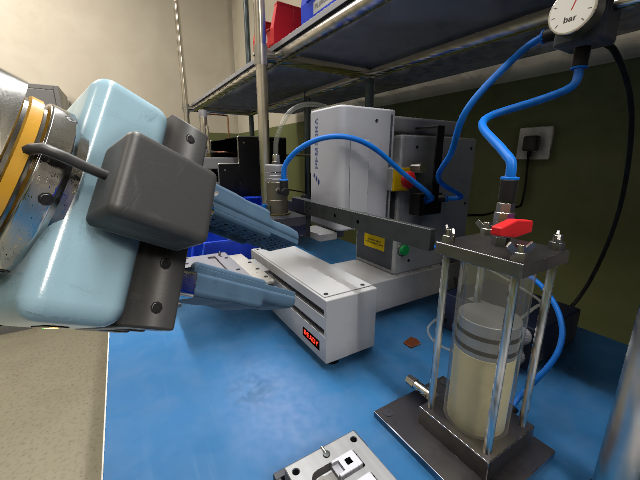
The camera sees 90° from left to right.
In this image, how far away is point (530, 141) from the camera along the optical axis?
0.849 metres

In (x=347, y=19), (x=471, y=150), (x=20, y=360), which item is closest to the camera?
(x=347, y=19)

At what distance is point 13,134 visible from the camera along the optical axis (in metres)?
0.095

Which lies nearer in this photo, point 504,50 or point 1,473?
point 504,50

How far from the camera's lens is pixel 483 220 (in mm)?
1024

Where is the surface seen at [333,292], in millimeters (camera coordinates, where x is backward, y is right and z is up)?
(-447, 19, -73)

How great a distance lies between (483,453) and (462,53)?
87.2 cm

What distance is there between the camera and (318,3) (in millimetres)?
704

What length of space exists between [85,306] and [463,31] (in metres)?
0.821

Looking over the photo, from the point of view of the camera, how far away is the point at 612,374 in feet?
1.471

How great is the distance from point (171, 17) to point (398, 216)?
2.848 m

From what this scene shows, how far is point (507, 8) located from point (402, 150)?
0.319m

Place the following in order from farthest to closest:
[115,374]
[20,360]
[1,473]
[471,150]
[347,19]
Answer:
1. [20,360]
2. [1,473]
3. [471,150]
4. [347,19]
5. [115,374]

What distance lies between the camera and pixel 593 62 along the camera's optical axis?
2.455 feet

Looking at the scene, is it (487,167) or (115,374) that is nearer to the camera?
(115,374)

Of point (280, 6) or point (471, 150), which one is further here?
point (280, 6)

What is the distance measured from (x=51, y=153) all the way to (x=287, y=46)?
2.509ft

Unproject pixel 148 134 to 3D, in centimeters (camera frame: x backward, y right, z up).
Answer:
(-13.5, -7.2, 4.4)

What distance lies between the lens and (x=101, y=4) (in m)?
2.259

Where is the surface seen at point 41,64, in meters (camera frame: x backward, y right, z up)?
(-2.166, -1.876, 1.182)

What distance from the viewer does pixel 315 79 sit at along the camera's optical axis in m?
1.091

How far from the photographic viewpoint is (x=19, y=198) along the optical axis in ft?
0.311

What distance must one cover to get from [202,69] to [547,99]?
115.15 inches
